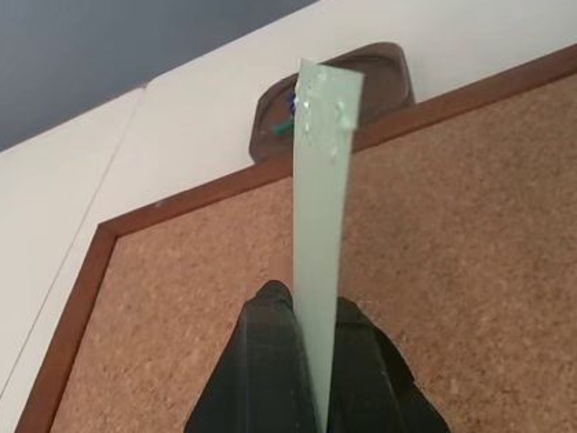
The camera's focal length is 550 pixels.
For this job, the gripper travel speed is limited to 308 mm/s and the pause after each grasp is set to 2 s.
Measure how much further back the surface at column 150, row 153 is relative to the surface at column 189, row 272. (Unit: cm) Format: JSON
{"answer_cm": 14.2}

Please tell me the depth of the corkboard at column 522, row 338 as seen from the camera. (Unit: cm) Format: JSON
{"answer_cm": 14.8}

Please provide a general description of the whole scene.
A dark gripper holds a pale green strip upright in front of a brown cork surface with a reddish-brown frame. Behind the frame, a dark tray containing a few small coloured items rests on a white surface. A grey area is visible in the upper left corner.

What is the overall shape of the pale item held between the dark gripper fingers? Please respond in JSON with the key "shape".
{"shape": "long, narrow strip"}

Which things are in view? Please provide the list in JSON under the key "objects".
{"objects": ["pale green strip", "dark gripper fingers", "framed cork surface", "dark tray", "small coloured items in the tray", "white surface"]}

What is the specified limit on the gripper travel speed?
The gripper travel speed is limited to 308 mm/s.

